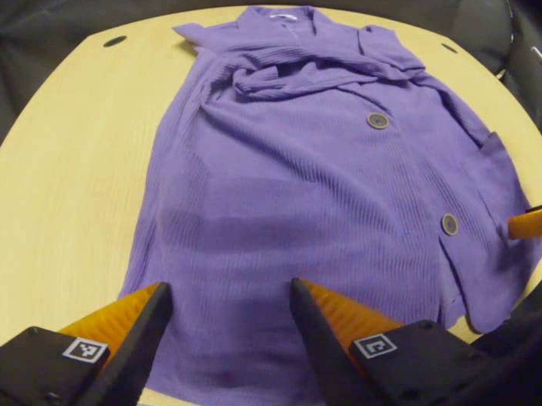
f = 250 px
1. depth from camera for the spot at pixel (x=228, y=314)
0.141 m
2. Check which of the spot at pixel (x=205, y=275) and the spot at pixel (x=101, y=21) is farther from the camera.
The spot at pixel (x=101, y=21)
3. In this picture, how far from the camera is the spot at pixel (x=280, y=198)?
0.180 m
